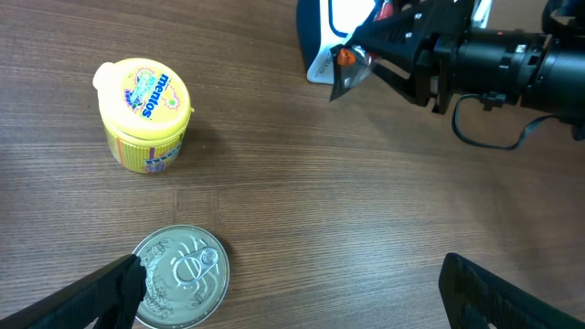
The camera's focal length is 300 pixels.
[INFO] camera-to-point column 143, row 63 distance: 18.6 centimetres.
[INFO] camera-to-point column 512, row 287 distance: 6.9 centimetres.
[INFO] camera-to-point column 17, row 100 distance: 23.6 centimetres.
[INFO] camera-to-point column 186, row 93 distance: 20.1 centimetres.
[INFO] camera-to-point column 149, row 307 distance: 20.9 centimetres.
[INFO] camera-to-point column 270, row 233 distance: 29.5 centimetres.
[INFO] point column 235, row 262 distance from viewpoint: 27.3 centimetres.
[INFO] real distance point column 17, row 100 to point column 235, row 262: 22.4 centimetres.
